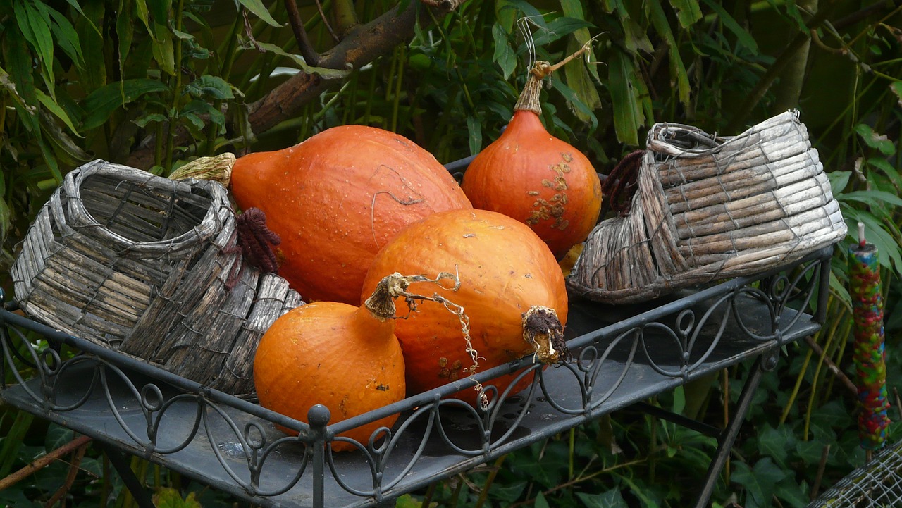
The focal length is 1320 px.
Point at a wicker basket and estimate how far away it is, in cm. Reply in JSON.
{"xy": [149, 274], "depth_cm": 116.2}
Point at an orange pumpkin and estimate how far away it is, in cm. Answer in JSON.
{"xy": [341, 203], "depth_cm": 128.7}
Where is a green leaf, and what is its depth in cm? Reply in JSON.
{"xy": [304, 64], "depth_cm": 142.2}
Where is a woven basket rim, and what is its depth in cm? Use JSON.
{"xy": [151, 184], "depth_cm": 124.9}
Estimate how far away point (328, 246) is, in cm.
128.6
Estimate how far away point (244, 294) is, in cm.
121.9
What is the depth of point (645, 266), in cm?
134.1
